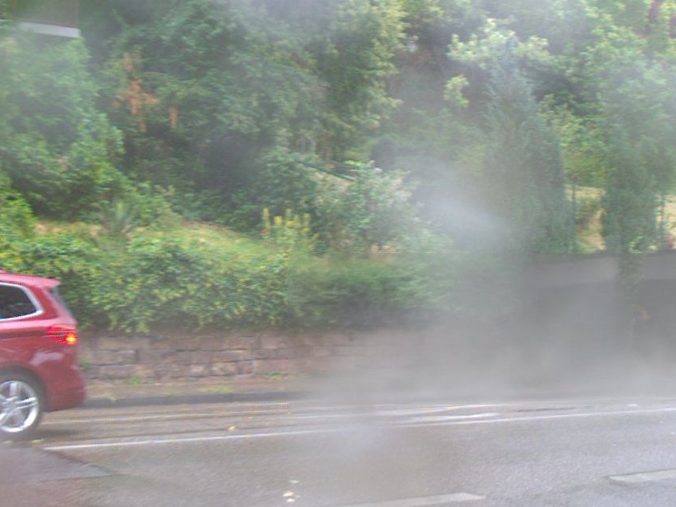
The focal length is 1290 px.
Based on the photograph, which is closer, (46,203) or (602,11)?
(46,203)

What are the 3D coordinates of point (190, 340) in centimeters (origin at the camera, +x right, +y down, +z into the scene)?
(-253, 141, 2202)

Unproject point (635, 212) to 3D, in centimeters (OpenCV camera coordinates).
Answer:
(657, -85, 2912)

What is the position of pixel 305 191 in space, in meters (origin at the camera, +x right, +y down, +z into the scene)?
(-0.69, -1.22, 26.77)

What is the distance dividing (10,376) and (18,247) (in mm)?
7993

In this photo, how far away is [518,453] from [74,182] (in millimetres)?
15203

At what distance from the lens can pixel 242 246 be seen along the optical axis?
25.9m

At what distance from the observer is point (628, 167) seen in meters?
29.0

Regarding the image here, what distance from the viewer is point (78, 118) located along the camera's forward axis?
25186mm

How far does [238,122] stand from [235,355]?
6134mm

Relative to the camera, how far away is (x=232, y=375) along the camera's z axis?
22501 mm

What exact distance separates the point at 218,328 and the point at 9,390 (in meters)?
9.95

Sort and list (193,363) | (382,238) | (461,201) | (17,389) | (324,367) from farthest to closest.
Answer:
(461,201), (382,238), (324,367), (193,363), (17,389)

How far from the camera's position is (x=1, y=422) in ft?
39.7

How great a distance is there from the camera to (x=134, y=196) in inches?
1025

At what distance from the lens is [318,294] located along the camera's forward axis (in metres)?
23.3

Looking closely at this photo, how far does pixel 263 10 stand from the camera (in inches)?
1072

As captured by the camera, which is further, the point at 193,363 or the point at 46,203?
the point at 46,203

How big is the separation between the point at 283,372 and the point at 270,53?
7.88 meters

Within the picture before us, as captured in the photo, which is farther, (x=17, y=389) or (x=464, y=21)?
(x=464, y=21)

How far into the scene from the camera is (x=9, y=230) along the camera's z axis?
65.5 ft

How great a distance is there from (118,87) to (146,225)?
2.75m

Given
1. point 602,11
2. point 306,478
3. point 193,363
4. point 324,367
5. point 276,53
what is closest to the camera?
point 306,478
